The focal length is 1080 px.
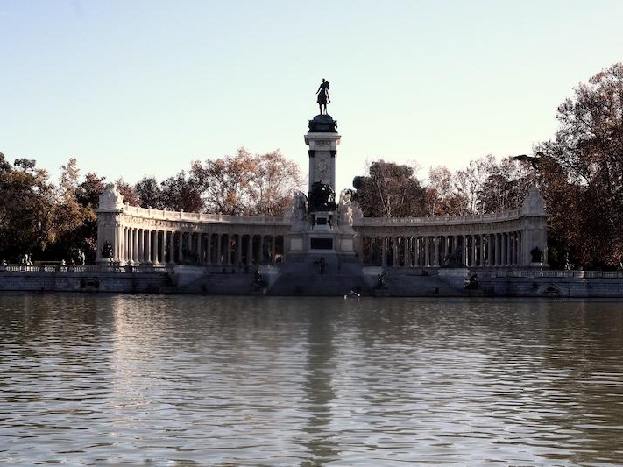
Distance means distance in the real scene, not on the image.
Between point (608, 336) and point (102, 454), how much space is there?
93.1ft

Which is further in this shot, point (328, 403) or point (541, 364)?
point (541, 364)

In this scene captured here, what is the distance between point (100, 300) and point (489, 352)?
45.1 meters

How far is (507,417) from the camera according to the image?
65.6 feet

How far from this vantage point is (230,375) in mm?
25910

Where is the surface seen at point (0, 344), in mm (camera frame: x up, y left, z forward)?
(-3504, 9793, 34031)

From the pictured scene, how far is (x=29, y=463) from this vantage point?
15.6 metres

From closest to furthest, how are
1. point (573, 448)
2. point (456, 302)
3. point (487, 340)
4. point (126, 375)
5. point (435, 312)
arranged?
point (573, 448), point (126, 375), point (487, 340), point (435, 312), point (456, 302)

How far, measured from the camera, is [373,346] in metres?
34.6

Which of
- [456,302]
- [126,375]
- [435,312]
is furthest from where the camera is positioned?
[456,302]

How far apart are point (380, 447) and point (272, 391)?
6.60 m

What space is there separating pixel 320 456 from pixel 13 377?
1159 cm

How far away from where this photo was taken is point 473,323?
4803 centimetres

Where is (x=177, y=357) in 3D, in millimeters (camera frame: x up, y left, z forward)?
(-3485, 3754, 30224)

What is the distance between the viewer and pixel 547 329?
145 ft

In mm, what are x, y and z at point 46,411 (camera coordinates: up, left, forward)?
(-3347, 4979, 20329)

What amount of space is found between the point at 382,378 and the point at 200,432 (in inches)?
328

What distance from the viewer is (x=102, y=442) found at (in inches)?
681

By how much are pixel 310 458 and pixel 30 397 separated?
8334 millimetres

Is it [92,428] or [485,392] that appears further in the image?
[485,392]

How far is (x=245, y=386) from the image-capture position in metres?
23.9

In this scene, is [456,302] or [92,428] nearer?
[92,428]

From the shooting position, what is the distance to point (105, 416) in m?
19.8
